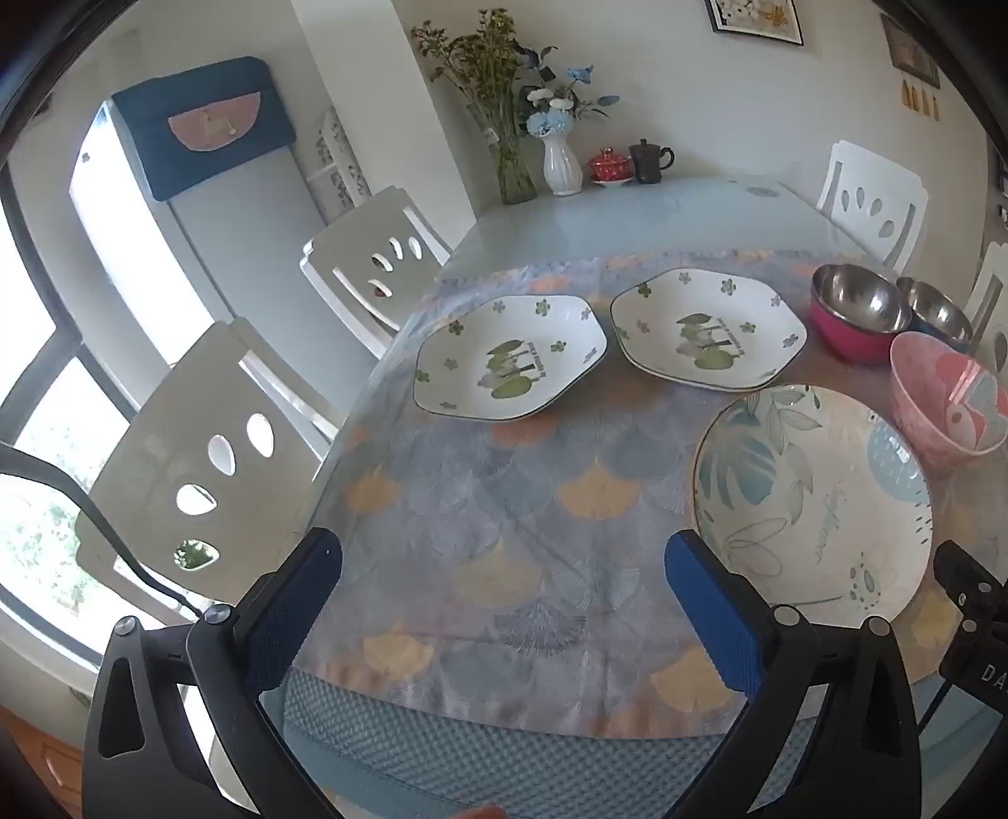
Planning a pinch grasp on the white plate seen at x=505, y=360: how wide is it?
19.3 cm
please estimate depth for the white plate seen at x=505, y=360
40.5 cm
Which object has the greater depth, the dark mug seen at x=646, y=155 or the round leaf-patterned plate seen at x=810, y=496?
The dark mug
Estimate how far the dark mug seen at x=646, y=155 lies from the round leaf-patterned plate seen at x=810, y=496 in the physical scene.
87.0 cm
